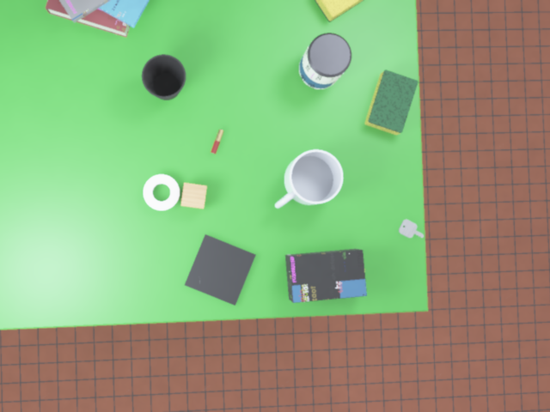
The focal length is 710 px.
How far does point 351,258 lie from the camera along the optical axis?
3.945 ft

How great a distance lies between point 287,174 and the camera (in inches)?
47.76

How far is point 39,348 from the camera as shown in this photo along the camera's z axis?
1964 mm

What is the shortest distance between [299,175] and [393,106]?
0.668 ft

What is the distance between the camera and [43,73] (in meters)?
1.220

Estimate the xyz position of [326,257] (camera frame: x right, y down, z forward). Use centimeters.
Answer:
(8.8, 8.8, 119.9)

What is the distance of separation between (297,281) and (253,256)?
0.323 ft

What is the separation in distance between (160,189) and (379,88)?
16.59 inches

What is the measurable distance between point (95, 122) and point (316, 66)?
0.394 m

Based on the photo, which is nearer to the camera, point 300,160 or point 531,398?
point 300,160

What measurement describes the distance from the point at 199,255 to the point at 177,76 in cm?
31.3

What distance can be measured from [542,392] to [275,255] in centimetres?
124.8

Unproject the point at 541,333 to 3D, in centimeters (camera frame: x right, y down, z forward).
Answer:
(78.5, 37.6, 210.9)

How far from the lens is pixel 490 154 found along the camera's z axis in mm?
2109

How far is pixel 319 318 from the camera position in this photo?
2.045 metres

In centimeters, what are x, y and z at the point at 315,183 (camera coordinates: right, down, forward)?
(7.2, -4.0, 125.8)

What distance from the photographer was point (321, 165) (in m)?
1.260

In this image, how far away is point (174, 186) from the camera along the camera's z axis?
1218 millimetres

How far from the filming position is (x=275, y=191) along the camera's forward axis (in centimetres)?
125.4
